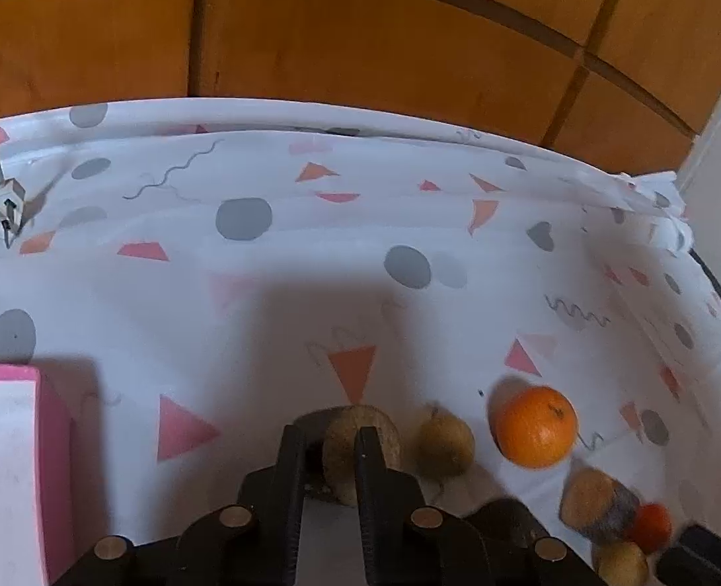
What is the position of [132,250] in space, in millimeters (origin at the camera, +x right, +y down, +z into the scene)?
(-113, -23, 179)

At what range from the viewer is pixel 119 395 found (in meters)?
0.135

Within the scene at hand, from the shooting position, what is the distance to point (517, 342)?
23.1 cm

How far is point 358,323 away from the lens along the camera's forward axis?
0.670 ft

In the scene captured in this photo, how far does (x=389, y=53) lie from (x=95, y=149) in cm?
25.5

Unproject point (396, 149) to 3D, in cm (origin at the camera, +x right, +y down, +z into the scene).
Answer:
(3.2, -12.2, 32.9)

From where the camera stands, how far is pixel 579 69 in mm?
367

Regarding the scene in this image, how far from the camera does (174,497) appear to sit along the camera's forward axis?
11.8 centimetres

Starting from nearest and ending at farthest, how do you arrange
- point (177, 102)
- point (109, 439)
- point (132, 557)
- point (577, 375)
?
point (132, 557) → point (109, 439) → point (577, 375) → point (177, 102)

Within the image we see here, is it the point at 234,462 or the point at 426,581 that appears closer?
the point at 426,581

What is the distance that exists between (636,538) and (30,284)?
325 mm

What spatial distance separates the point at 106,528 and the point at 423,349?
0.166 metres

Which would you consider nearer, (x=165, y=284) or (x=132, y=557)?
(x=132, y=557)

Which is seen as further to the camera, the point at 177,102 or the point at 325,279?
the point at 177,102

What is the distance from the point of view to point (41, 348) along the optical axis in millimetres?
133

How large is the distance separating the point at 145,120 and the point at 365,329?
0.757ft

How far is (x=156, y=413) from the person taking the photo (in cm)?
13.7

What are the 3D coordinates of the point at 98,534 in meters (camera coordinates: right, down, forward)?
(-0.088, 0.080, 0.097)

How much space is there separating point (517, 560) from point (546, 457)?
108 mm

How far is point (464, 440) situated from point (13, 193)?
0.905 ft

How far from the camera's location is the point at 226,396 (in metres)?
0.153

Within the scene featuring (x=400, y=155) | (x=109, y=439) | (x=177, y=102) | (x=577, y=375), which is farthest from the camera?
(x=400, y=155)

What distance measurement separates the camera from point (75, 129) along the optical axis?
23.2 cm
